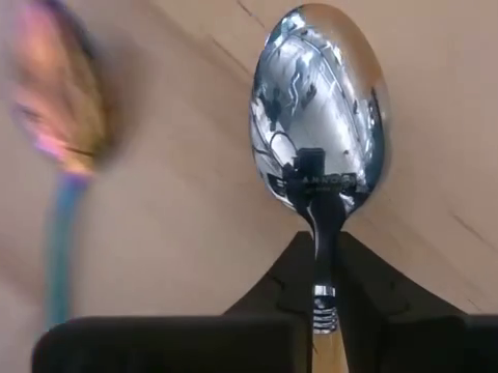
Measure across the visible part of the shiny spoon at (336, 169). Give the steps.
Physical size ~ 3.8 cm
Opposite edges: (258, 169), (383, 169)
Size in pixels = 383 - 258 = 125 px
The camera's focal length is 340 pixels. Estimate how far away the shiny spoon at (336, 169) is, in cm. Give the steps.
Depth = focal length * physical size / size in pixels = 340 * 3.8 / 125 = 10.3 cm
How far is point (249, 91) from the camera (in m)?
0.128
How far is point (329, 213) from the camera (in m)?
0.099
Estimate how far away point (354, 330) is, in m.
0.079
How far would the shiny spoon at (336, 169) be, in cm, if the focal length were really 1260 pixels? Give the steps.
Depth = focal length * physical size / size in pixels = 1260 * 3.8 / 125 = 38.3 cm
